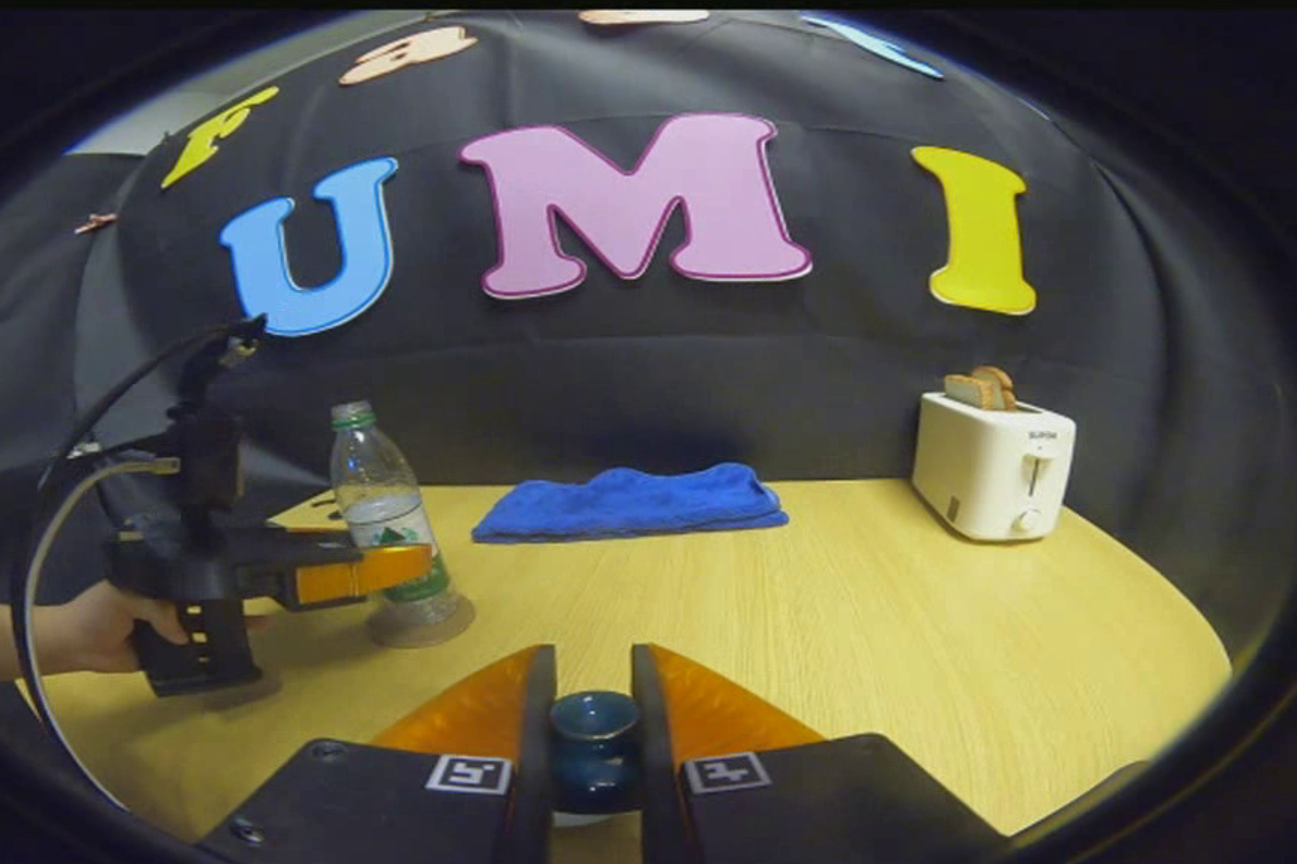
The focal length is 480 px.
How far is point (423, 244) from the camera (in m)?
0.50
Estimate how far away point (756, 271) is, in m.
0.47
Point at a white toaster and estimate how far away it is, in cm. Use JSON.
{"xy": [991, 465], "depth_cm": 35.4}
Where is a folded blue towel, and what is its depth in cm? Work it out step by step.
Pixel: (631, 503)
Edge pixels: (487, 513), (775, 492)
Span in the image = √((775 − 487)² + (513 − 492)²) = 289 px
Real span ≈ 34.7 cm
Distance = focal length × real span / span in the image = 480 × 34.7 / 289 = 57.6 cm
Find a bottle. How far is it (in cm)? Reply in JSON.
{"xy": [381, 504], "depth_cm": 32.7}
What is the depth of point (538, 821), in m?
0.06
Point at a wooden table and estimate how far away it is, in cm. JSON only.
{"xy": [901, 631], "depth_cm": 29.7}
